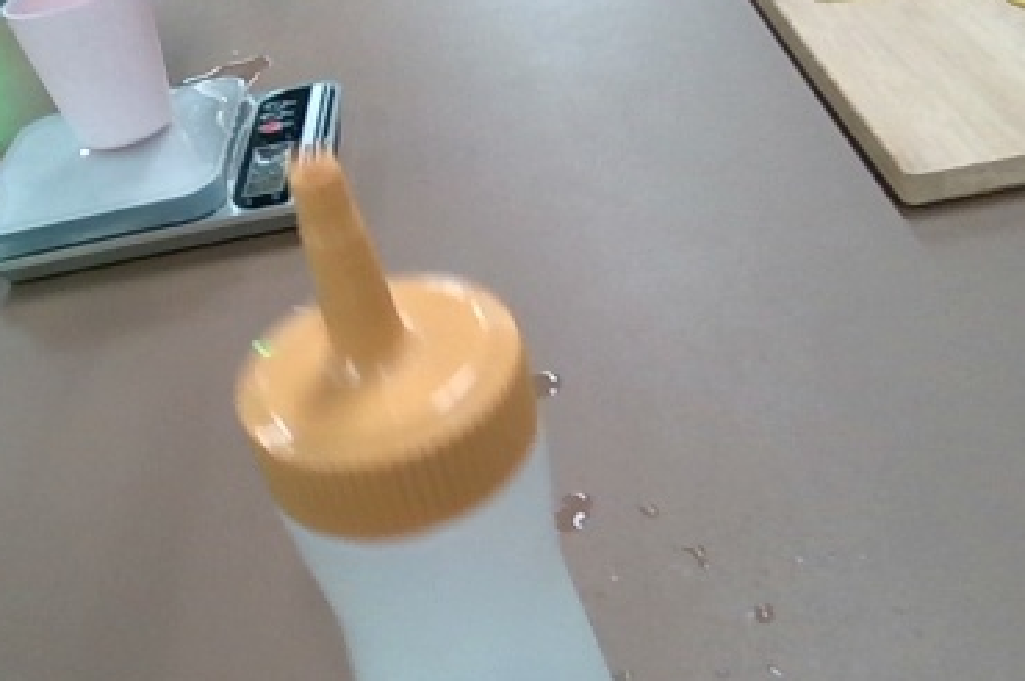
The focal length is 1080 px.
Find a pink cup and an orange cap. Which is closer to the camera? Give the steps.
Pink cup: pixel (87, 34), depth ≈ 54.7 cm
Orange cap: pixel (389, 413), depth ≈ 17.8 cm
Compare the depths: 17.8 < 54.7
Closer: orange cap
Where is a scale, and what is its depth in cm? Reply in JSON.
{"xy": [62, 206], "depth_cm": 56.3}
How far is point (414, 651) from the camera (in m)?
0.205
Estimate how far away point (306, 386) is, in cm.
18.9
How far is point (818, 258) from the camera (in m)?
0.447
